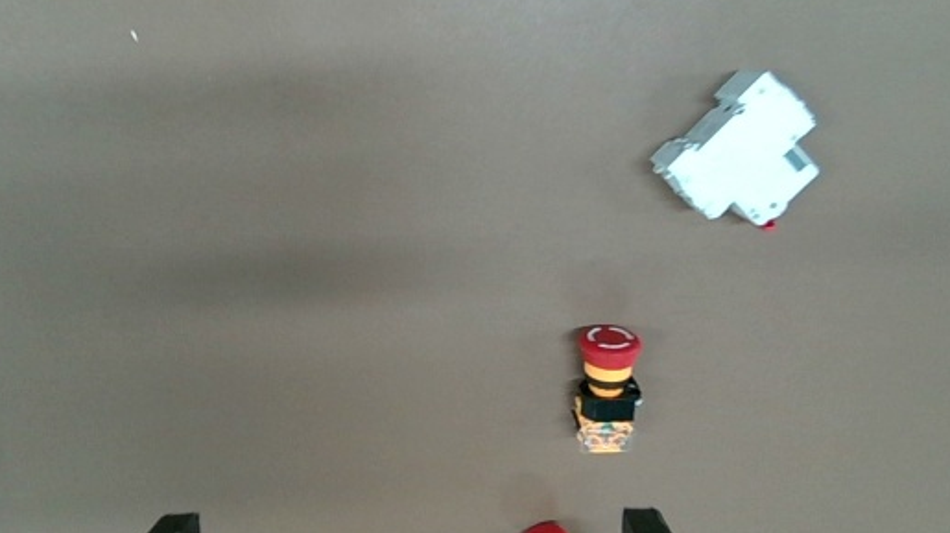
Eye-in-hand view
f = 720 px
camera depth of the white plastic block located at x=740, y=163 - 399mm
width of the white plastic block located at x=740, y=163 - 80mm
